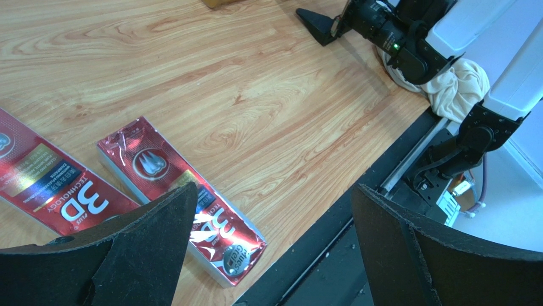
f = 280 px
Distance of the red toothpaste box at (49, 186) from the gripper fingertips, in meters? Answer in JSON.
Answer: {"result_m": 0.215}
